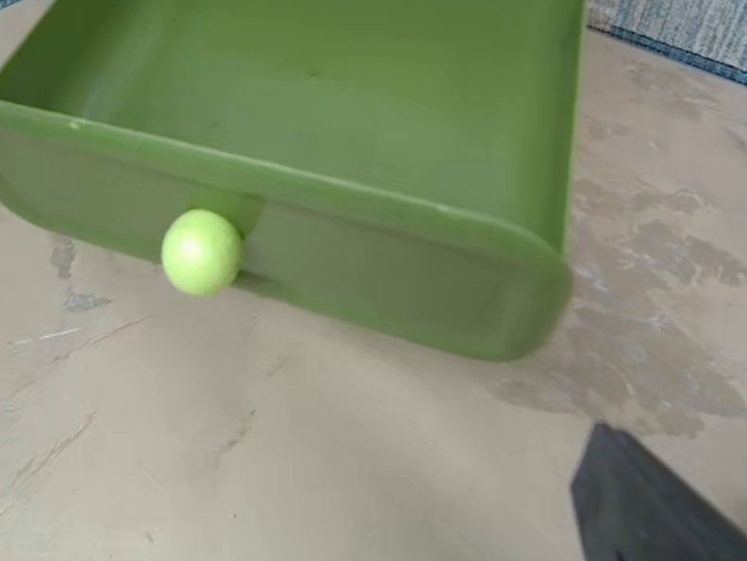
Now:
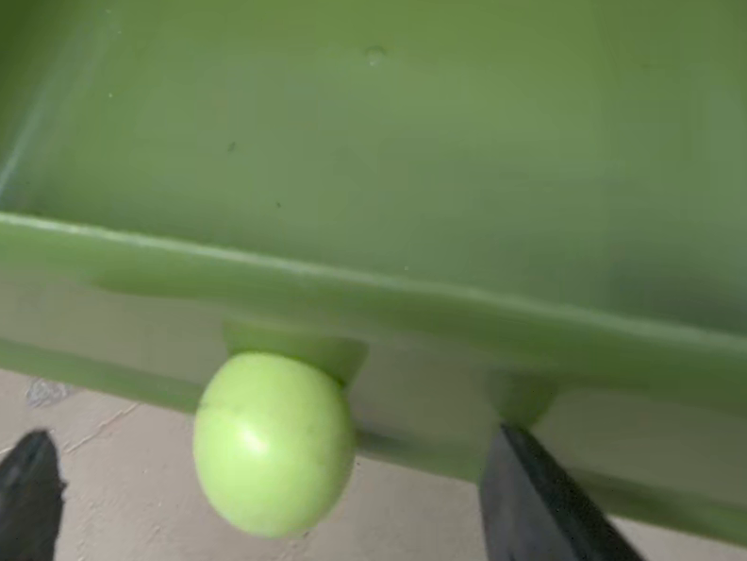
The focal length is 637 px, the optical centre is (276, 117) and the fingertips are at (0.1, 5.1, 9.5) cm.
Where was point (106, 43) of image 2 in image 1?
[140, 58]
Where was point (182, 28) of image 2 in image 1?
[189, 53]
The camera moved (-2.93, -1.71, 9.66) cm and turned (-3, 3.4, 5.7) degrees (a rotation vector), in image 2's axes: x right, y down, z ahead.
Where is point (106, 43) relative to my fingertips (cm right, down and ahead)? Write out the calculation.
Match in image 1: (140, 58)
Lens distortion: small, but non-square pixels can throw off triangulation
Depth ~ 18.0 cm
Right of the camera ~ -4.8 cm
Down from the camera ~ -1.9 cm
From the fingertips = (right, down, depth) - fingertips = (-4.8, -1.9, 18.0) - (0.1, 5.1, 9.5) = (-4.9, -7.0, 8.5) cm
Between the fingers? no
